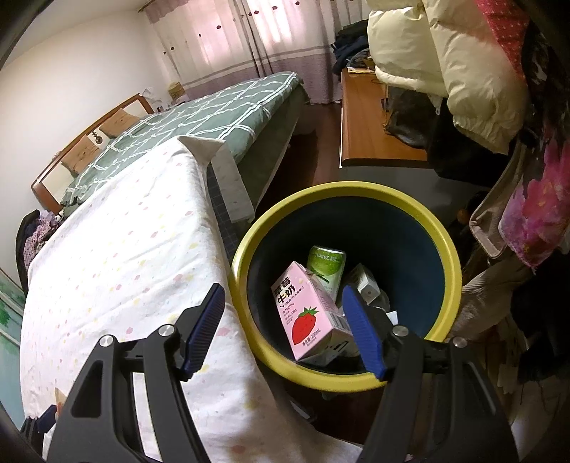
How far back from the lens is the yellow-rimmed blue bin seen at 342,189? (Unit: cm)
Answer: roughly 26.9 cm
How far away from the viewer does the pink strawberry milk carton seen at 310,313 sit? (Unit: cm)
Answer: roughly 20.0 cm
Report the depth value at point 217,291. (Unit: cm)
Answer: roughly 10.6 cm
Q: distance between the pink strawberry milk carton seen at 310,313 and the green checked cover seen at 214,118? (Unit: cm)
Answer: roughly 128.7 cm
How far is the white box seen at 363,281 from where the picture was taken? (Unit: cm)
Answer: roughly 30.2 cm
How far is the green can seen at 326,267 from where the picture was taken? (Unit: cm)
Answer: roughly 28.8 cm
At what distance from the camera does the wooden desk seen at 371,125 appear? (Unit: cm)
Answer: roughly 63.9 cm
